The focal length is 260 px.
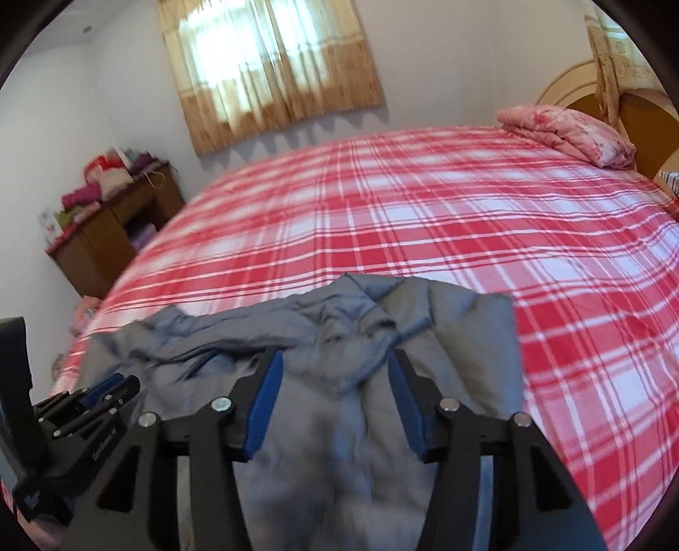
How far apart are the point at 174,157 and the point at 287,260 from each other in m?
2.28

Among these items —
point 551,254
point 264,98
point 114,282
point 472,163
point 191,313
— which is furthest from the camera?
point 264,98

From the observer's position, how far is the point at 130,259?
4.489 feet

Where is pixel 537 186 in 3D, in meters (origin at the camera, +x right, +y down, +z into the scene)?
(0.416, -0.208, 0.368)

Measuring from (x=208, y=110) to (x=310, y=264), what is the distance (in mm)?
2062

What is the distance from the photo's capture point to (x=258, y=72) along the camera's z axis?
1.36m

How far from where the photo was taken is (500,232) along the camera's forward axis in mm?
288

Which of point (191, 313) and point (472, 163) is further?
point (472, 163)

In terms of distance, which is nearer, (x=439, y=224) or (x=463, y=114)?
(x=439, y=224)

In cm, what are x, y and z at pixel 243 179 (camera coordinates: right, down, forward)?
(-33.0, -41.2, 86.7)

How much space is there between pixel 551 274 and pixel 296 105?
196.9 centimetres

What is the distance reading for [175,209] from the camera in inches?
75.43

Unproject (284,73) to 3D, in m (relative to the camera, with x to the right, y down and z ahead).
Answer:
(-0.348, -1.586, 1.389)

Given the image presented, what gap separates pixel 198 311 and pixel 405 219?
31.9cm

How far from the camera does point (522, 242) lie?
0.26 m

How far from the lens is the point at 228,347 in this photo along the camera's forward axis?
20.9 cm

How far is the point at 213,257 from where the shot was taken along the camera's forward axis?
419mm

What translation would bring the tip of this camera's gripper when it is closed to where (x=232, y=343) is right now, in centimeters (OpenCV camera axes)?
(-8.6, 1.0, 8.0)

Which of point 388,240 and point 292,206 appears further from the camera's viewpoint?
point 292,206

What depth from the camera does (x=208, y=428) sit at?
0.06 meters

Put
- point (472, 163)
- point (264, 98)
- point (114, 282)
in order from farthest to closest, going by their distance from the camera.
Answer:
1. point (264, 98)
2. point (114, 282)
3. point (472, 163)

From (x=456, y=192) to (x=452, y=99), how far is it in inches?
75.26

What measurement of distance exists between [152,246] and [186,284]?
0.36 meters

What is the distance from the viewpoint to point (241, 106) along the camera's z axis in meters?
1.54

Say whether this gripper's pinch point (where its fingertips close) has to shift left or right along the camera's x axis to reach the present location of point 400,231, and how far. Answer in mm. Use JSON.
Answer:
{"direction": "right", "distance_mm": 94}

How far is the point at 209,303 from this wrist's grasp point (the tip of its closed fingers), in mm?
253

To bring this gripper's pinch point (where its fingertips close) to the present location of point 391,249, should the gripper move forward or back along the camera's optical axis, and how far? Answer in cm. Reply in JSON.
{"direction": "forward", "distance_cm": 18.3}
